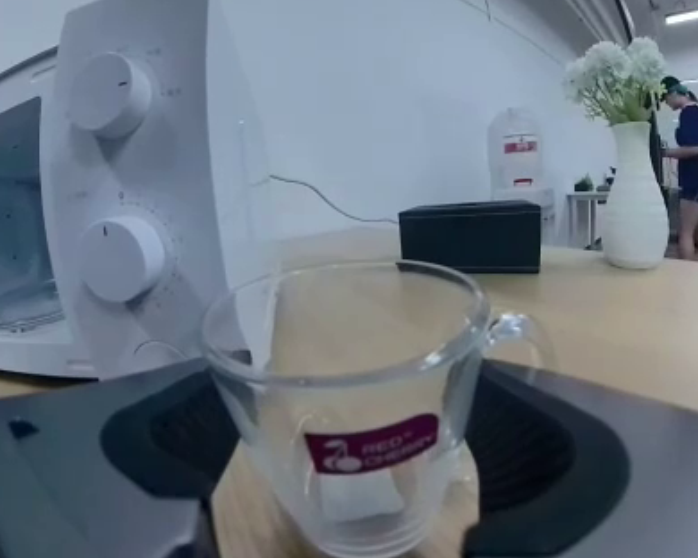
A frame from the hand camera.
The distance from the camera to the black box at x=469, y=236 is 36.0 cm.
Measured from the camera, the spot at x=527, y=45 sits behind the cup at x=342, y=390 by 145.7 cm.
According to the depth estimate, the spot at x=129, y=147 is 9.6 cm from the camera.
